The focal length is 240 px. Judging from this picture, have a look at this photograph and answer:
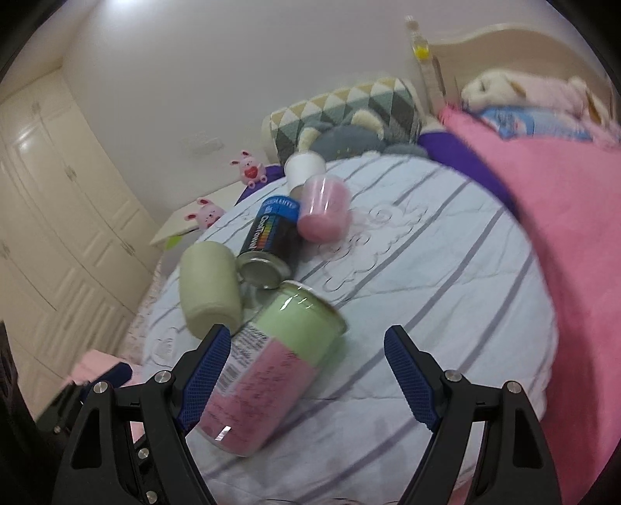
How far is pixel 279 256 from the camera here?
0.812 feet

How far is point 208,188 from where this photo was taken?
1.492 meters

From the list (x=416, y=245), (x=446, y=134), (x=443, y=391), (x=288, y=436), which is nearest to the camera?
(x=443, y=391)

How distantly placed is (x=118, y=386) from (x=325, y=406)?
0.177 meters

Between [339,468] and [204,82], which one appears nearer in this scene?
[339,468]

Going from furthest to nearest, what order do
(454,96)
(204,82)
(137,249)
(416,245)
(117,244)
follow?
(137,249) → (117,244) → (204,82) → (454,96) → (416,245)

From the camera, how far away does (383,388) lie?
0.155m

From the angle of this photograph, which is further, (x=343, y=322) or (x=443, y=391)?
(x=343, y=322)

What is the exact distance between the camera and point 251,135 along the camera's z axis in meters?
1.168

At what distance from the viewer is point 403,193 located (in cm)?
30.1

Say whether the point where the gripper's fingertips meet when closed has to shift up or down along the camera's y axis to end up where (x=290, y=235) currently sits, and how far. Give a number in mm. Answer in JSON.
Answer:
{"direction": "up", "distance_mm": 71}

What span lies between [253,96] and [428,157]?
2.977 ft

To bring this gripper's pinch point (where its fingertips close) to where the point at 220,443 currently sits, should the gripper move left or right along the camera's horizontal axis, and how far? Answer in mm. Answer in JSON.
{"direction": "left", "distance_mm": 58}

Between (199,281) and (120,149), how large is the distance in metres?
1.867

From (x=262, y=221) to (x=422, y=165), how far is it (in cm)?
27.5

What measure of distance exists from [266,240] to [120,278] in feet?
5.963

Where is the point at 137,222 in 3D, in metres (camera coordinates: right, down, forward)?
(-1.404, -0.368, 1.615)

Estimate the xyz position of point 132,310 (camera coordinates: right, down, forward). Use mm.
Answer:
(-1361, 351, 1497)

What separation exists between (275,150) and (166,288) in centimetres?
87.5

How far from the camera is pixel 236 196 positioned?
1.264 metres

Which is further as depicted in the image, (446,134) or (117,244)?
(117,244)

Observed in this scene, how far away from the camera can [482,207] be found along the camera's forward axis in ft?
0.749

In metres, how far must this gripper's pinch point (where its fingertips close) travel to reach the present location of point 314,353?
0.036

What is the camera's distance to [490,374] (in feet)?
0.398

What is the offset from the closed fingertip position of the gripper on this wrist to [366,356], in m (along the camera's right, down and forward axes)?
(0.048, 0.036, 0.050)

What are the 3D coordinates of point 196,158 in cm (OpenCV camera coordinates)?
(-70.7, -69.3, 131.4)

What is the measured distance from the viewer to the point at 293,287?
0.172 m
